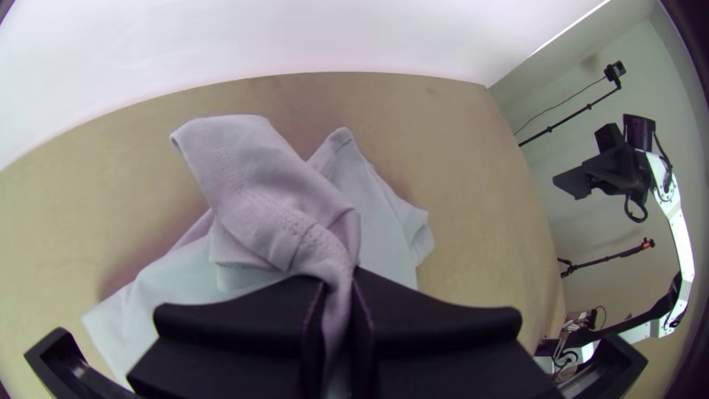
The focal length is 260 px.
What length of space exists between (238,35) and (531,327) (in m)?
0.713

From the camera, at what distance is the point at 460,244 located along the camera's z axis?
0.334m

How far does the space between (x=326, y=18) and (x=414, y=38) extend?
179 millimetres

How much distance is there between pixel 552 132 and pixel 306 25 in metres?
1.780

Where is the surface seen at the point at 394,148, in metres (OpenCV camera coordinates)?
(0.075, -0.071, 0.329)

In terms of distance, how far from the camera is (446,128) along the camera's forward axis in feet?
1.326

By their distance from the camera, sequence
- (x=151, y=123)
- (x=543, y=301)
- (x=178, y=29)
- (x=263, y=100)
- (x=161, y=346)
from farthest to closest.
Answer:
1. (x=543, y=301)
2. (x=263, y=100)
3. (x=151, y=123)
4. (x=178, y=29)
5. (x=161, y=346)

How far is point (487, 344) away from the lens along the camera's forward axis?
1.52 inches

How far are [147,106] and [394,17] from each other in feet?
1.094

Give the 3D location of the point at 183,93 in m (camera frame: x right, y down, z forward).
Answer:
(-0.171, -0.120, 0.225)

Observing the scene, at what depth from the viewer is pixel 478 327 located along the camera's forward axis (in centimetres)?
3.7

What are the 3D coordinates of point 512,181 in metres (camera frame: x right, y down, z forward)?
(0.393, -0.048, 0.477)

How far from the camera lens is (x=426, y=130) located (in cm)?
37.4

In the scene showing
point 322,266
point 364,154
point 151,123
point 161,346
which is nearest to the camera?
point 161,346

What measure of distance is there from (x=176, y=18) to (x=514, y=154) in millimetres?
705

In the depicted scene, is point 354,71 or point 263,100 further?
point 354,71

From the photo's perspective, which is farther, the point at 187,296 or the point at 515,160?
the point at 515,160

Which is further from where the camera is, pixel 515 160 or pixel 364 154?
pixel 515 160

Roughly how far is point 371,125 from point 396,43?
0.165 metres

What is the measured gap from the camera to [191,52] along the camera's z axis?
0.658 feet

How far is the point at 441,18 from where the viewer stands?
1.014 feet

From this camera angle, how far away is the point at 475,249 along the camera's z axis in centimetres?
34.8

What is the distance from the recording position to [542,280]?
448 millimetres
